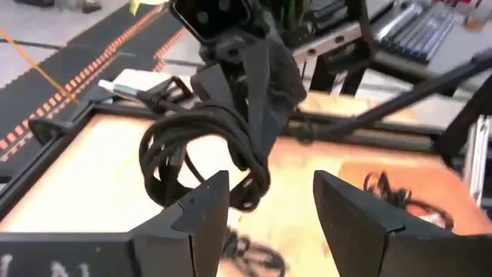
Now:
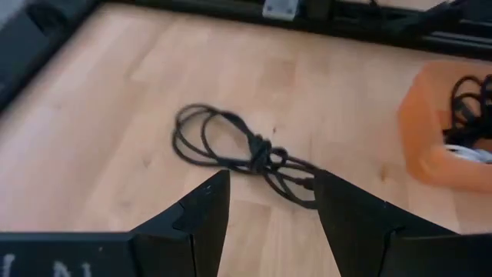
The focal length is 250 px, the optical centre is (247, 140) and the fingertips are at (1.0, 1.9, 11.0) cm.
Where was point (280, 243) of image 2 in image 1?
out of view
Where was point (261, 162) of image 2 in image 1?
[230, 250]
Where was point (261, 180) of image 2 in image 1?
[230, 263]
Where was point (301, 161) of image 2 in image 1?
[262, 245]
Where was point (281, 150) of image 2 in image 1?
[245, 238]
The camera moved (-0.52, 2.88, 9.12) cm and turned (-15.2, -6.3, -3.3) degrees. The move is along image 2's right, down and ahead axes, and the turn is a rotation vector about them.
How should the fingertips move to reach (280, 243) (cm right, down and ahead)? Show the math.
Same point in image 1: out of view, so can't triangulate
Estimated depth ≈ 23.5 cm
Right of the camera = (x − centre x) × depth ÷ focal length = (280 − 247) × 23.5 ÷ 250 = 3.1 cm
Down from the camera = (y − centre y) × depth ÷ focal length = (243 − 140) × 23.5 ÷ 250 = 9.7 cm
From the fingertips = (right, down, depth) − fingertips = (3.1, 9.7, 23.5) − (1.0, 1.9, 11.0) = (2.1, 7.8, 12.5) cm
Would the fingertips close on that exact spot? no
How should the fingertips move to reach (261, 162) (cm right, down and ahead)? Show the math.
Same point in image 1: (230, 250)
Lens distortion: small
Corrected for the turn = (230, 250) rotated by (15.2, 6.3, 3.3) degrees = (254, 177)
Shift in y = 177 − 162 = 15 px
Pixels from centre = 177 − 140 = 37 px
Depth = (focal length × move down − pixels from centre × move ahead) ÷ shift = (250 × 2.88 − 37 × 9.12) ÷ 15 = (720 − 337.44) ÷ 15 = 382.56 ÷ 15 = 25.5 cm
Right of the camera = (x − centre x) × depth ÷ focal length = (261 − 247) × 25.5 ÷ 250 = 1.4 cm
Down from the camera = (y − centre y) × depth ÷ focal length = (162 − 140) × 25.5 ÷ 250 = 2.2 cm
From the fingertips = (right, down, depth) − fingertips = (1.4, 2.2, 25.5) − (1.0, 1.9, 11.0) = (0.4, 0.3, 14.5) cm
Would the fingertips close on that exact spot? no
